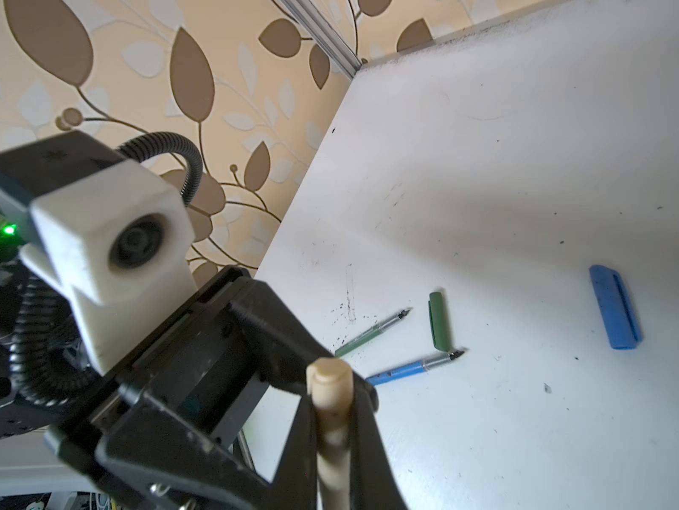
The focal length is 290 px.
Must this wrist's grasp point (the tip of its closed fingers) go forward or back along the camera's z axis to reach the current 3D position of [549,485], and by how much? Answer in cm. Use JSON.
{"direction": "forward", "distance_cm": 11.6}

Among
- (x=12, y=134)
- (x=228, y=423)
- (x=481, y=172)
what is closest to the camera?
(x=228, y=423)

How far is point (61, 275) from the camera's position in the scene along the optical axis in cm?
8.3

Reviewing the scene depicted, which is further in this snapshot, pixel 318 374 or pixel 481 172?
pixel 481 172

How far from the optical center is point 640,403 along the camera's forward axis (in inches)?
7.68

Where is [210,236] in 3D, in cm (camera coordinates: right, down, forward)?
(-30.4, -4.0, 66.2)

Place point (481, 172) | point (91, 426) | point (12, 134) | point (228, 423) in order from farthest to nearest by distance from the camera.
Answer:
1. point (12, 134)
2. point (481, 172)
3. point (228, 423)
4. point (91, 426)

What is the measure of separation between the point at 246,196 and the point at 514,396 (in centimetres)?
62.1

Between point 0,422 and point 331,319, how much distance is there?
1.071 ft

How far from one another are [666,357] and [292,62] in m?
0.737

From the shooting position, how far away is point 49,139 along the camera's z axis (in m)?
0.085

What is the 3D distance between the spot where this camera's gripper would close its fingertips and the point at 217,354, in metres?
0.073

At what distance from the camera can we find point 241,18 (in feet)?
1.867

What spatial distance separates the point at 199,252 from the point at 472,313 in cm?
59.3

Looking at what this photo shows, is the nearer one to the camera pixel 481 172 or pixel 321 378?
pixel 321 378

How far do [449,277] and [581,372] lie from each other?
0.130 meters

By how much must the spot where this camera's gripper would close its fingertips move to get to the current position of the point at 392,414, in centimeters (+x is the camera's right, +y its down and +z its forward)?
(6.1, 11.2, 21.7)

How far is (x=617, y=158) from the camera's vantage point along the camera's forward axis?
25.0cm

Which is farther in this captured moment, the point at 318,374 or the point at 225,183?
the point at 225,183

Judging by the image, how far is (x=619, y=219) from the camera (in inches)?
9.24

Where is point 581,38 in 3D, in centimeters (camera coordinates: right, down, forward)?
(26.1, -21.9, 31.0)

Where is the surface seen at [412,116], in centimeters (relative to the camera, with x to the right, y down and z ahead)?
(11.9, -21.1, 46.3)

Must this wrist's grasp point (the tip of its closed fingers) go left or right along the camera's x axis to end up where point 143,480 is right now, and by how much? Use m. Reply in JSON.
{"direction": "left", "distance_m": 0.064}

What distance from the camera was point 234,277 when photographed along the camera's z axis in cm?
16.6

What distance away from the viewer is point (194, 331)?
0.130 metres

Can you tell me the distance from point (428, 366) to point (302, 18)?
2.296 ft

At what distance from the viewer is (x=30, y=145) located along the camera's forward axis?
0.082 m
